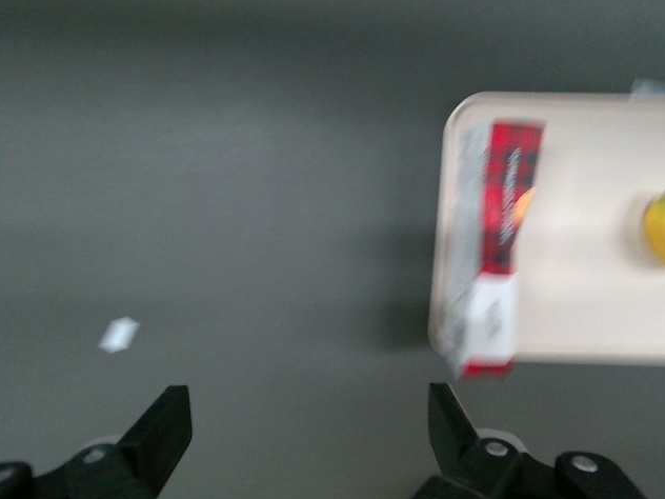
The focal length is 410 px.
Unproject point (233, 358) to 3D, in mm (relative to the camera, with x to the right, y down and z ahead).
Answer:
(-111, 122, 454)

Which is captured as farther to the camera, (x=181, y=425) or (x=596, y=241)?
(x=596, y=241)

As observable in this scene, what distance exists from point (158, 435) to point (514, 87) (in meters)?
0.417

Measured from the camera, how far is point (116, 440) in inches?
18.67

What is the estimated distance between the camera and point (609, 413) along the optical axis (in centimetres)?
45.8

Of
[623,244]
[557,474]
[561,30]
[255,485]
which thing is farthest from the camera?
[255,485]

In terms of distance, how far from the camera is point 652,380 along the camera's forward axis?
449mm

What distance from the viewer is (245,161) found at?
414 millimetres

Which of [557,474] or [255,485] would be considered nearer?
[557,474]

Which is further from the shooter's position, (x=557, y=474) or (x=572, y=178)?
(x=572, y=178)

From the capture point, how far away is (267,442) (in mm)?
472

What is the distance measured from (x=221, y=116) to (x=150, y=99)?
7.1 centimetres

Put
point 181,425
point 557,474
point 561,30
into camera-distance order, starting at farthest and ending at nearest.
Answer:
1. point 561,30
2. point 181,425
3. point 557,474

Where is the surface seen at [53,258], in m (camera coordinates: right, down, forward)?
(-0.299, 0.010, 0.436)

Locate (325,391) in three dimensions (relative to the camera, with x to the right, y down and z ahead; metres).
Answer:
(-0.008, 0.160, 0.459)

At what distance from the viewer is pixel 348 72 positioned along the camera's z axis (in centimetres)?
39.7

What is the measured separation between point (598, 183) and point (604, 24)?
148 millimetres

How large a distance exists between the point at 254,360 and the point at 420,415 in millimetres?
200

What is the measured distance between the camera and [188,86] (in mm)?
403

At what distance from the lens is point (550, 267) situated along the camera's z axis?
1.397ft

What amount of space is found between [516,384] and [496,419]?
0.048 metres

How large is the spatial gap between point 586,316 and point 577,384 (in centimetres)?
8.2

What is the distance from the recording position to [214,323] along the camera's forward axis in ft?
1.465
